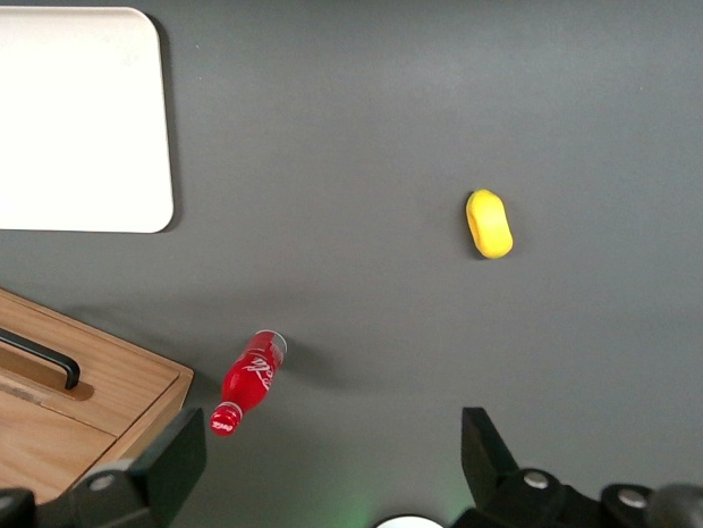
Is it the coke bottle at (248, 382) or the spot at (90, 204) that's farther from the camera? The spot at (90, 204).
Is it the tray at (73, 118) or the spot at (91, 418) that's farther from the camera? The tray at (73, 118).
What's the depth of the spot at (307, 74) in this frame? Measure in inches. About 20 in.
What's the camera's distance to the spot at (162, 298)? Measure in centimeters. About 60 cm.
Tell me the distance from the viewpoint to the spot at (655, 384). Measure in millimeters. About 597 mm.
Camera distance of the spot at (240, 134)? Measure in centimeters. About 54 cm.
